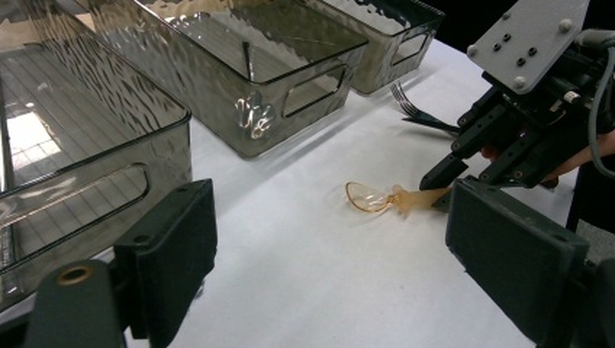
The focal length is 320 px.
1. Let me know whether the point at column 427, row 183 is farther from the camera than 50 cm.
nope
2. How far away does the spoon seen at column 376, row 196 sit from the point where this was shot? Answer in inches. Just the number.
10.7
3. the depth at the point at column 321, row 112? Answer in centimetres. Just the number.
31.7
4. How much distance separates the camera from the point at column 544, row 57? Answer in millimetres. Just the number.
181
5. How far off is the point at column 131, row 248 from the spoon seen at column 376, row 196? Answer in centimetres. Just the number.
23.0
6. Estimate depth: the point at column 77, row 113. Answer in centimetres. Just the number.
26.5
